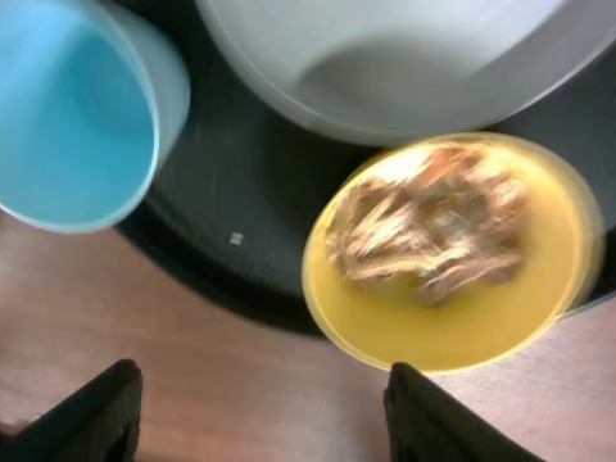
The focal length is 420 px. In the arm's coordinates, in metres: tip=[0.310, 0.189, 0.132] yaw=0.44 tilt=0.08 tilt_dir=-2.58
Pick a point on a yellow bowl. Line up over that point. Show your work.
Yellow bowl: at (451, 338)
Where the gripper would land: (282, 184)
Offset right in the image: about 0.094 m
Offset up in the image: about -0.075 m
Image right, in the arm's axes = (cos(yaw), sin(yaw)) = (cos(0.44), sin(0.44)) = (0.905, 0.426)
Image up, in the arm's axes = (-sin(yaw), cos(yaw)) = (-0.426, 0.905)
Move = offset right * image right + offset up * image up = 0.094 * (0.905, 0.426) + (-0.075) * (-0.426, 0.905) = (0.117, -0.028) m
Target = tip + move = (0.310, 0.189) + (0.117, -0.028) = (0.427, 0.161) m
Length of the move = sqrt(0.117^2 + (-0.028)^2) = 0.120 m
Already lined up (within 0.02 m)? 0.120 >= 0.02, so no
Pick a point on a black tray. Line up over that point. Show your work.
Black tray: at (254, 173)
Where the gripper would land: (282, 184)
Offset right in the image: about -0.014 m
Offset up in the image: about 0.005 m
Image right, in the arm's axes = (cos(yaw), sin(yaw)) = (cos(0.44), sin(0.44)) = (0.905, 0.426)
Image up, in the arm's axes = (-sin(yaw), cos(yaw)) = (-0.426, 0.905)
Move = offset right * image right + offset up * image up = -0.014 * (0.905, 0.426) + 0.005 * (-0.426, 0.905) = (-0.015, -0.001) m
Target = tip + move = (0.310, 0.189) + (-0.015, -0.001) = (0.295, 0.188) m
Length of the move = sqrt((-0.015)^2 + (-0.001)^2) = 0.015 m
Already lined up (within 0.02 m)? 0.015 < 0.02, so yes
